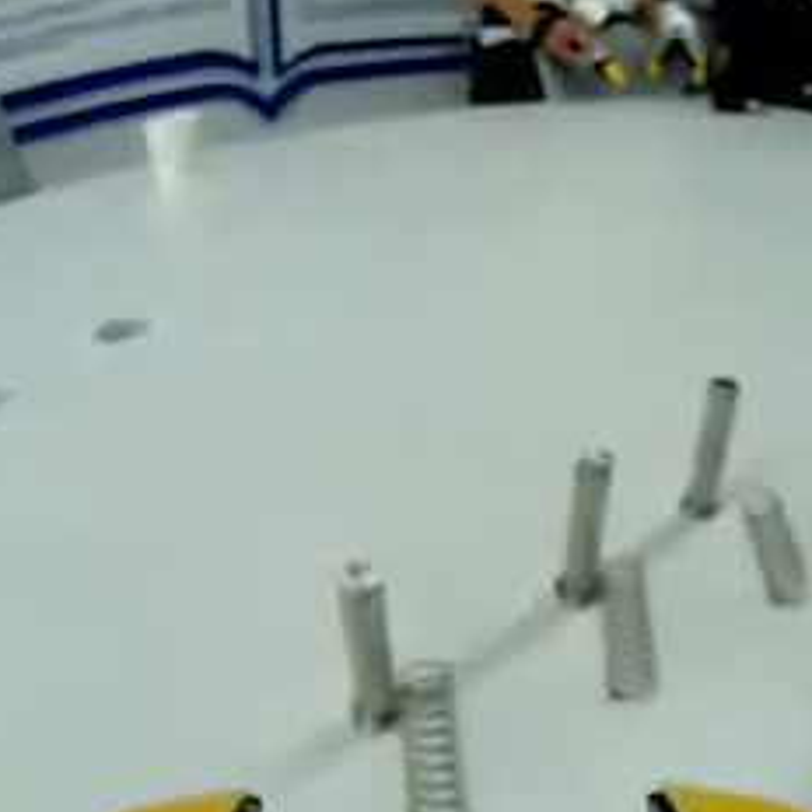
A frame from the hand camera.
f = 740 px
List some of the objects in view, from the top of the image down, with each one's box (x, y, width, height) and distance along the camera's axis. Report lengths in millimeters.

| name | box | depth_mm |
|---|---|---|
| white paper cup | [144, 108, 59, 84] | 777 |
| metal peg | [682, 378, 56, 140] | 285 |
| metal peg | [556, 452, 56, 154] | 248 |
| metal peg | [742, 490, 63, 116] | 259 |
| metal peg | [602, 556, 56, 148] | 227 |
| metal peg | [336, 564, 63, 168] | 182 |

